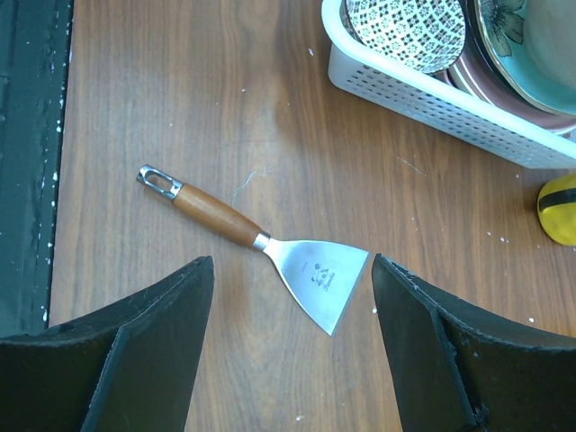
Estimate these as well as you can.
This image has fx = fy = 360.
**what is distance of the yellow mug seen at (560, 210) to the camera
(A) 21.9 inches
(B) 14.9 inches**
(B) 14.9 inches

**The spot at (508, 91) closer than 7.8 inches to the lens?
(A) Yes
(B) No**
(B) No

**In terms of distance from the camera, does the spot at (411, 382) exceed the spatula blade seen at (326, 274)?
(A) No
(B) Yes**
(A) No

